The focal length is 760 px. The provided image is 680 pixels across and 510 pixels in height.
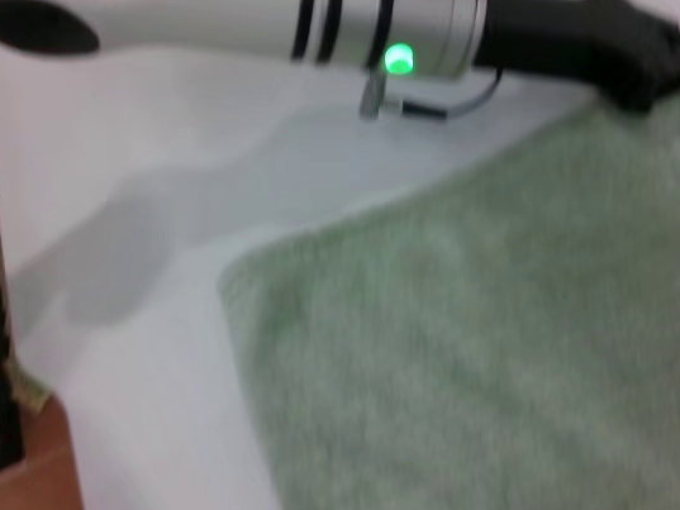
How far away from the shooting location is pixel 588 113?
0.405m

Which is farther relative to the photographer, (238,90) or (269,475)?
(238,90)

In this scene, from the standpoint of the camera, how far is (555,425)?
325mm

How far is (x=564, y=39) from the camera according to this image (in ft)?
1.161

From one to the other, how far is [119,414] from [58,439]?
3.281 ft

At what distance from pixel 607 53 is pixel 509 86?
9.1 cm

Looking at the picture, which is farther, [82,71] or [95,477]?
[82,71]

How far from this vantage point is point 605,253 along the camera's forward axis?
36.0cm

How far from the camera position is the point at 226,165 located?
482 millimetres

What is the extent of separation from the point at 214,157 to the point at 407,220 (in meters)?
0.152

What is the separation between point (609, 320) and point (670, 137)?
108 millimetres

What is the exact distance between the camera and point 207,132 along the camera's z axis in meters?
0.506

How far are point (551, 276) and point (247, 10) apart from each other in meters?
0.181

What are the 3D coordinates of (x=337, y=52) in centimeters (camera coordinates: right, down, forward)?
(-0.1, -8.9, 34.0)

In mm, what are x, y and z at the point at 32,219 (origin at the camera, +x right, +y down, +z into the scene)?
(-200, -23, 509)

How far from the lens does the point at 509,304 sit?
360 mm

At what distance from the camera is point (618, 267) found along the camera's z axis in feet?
1.162

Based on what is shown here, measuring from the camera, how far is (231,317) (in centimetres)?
40.6

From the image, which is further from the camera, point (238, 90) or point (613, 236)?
point (238, 90)

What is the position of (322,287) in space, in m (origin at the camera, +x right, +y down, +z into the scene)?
(-0.009, 0.017, 0.395)

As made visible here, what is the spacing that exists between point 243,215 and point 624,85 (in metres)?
0.218
